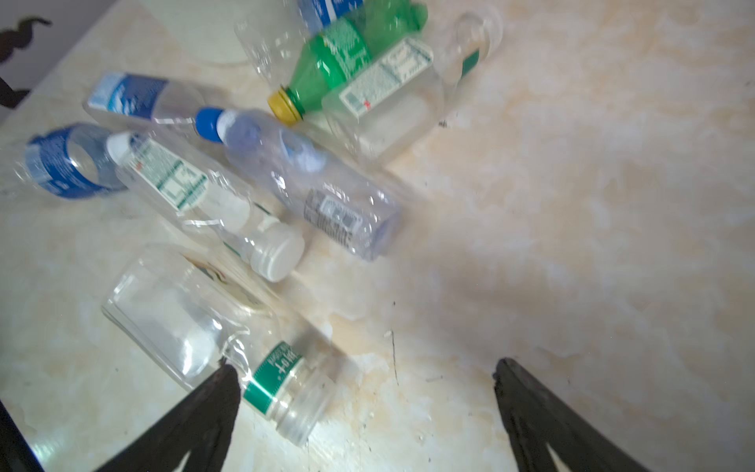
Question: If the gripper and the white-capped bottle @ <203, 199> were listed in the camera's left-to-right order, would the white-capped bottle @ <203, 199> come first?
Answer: Yes.

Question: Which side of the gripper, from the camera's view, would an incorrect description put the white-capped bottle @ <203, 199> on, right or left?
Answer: Right.

